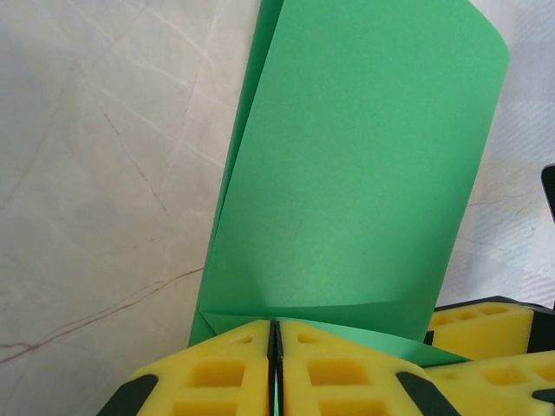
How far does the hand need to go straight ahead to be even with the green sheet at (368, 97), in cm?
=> 3.4 cm from the fingertips.
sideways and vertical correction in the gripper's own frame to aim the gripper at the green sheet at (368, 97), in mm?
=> Go 27 mm to the right and 58 mm up.
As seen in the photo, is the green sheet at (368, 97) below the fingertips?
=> No.
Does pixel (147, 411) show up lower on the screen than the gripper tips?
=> Yes.
